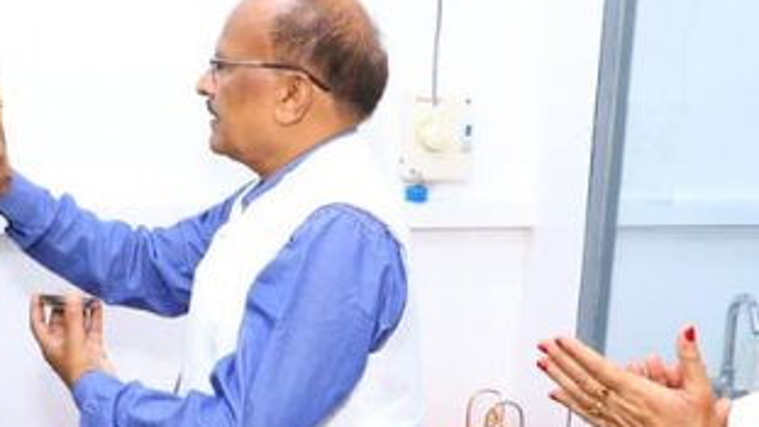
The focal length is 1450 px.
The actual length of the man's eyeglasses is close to 0.5 ft.
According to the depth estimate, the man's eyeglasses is 5.9 ft from the camera.
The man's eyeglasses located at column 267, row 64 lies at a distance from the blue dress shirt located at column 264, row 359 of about 1.3 ft.
